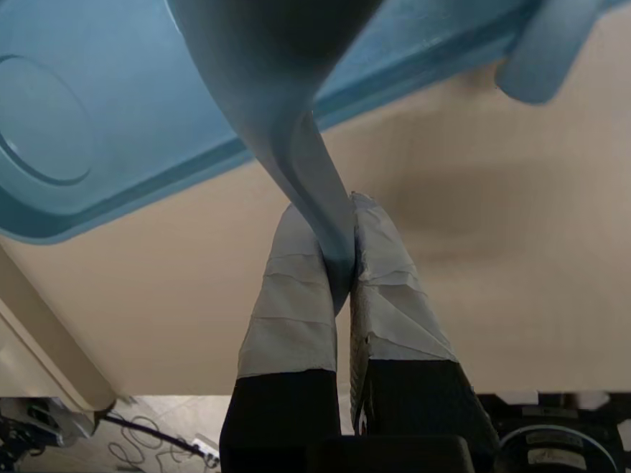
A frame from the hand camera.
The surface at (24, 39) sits 20.4 cm from the camera.
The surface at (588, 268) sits 21.3 cm from the camera.
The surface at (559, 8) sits 13.8 cm from the camera.
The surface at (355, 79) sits 18.0 cm from the camera.
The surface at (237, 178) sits 22.9 cm from the camera.
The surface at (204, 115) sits 20.2 cm from the camera.
